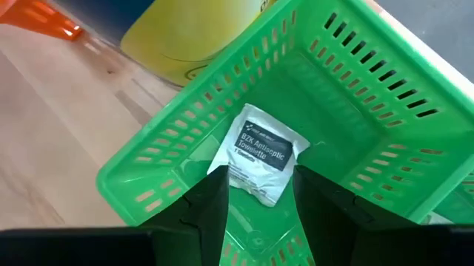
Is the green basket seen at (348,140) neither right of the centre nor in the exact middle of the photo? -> No
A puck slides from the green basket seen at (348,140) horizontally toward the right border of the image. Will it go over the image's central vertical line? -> No
